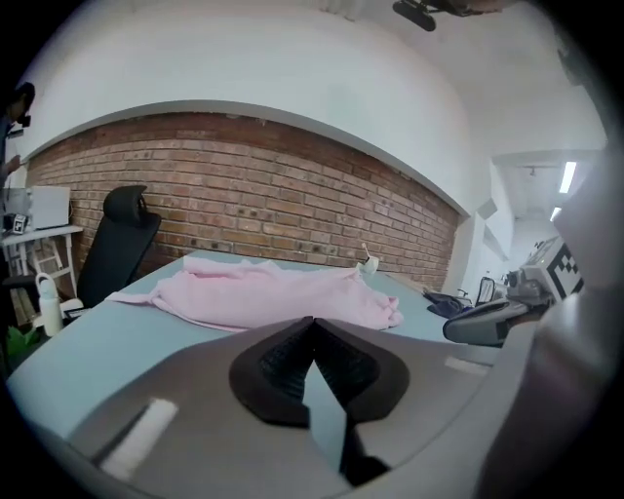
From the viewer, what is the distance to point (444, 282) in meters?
1.24

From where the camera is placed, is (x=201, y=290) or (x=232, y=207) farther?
(x=232, y=207)

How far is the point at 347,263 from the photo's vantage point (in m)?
0.84

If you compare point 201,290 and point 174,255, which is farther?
point 174,255

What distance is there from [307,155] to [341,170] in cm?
20.0

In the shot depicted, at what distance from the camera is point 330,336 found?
7.8cm

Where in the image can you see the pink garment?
[273, 291]

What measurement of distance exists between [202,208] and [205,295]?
0.53 metres

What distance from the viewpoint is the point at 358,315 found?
269 millimetres

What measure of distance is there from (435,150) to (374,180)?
1.891 feet

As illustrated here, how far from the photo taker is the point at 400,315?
30.2 cm

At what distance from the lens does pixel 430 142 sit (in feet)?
2.36

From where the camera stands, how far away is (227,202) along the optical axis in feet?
2.01

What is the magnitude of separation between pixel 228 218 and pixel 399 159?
941 mm

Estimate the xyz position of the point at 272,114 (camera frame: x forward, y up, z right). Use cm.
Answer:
(50.9, 59.0, -17.0)

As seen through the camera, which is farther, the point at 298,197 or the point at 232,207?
the point at 298,197

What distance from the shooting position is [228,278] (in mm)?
340

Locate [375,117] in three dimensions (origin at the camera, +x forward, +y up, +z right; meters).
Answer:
(0.589, 0.688, 0.342)
